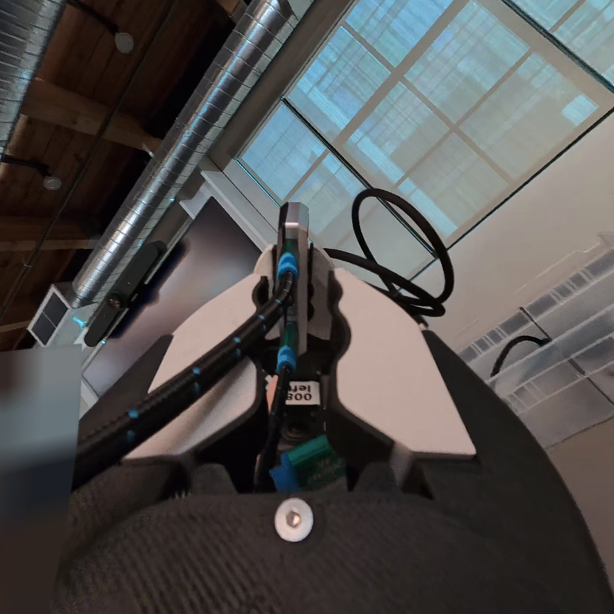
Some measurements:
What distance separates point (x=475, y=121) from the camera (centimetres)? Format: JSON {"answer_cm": 252}
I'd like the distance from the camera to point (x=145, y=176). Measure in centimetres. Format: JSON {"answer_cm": 265}
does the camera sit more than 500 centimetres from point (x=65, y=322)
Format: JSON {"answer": false}
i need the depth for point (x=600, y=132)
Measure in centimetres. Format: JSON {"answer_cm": 224}
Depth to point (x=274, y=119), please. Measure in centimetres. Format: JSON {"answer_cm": 300}
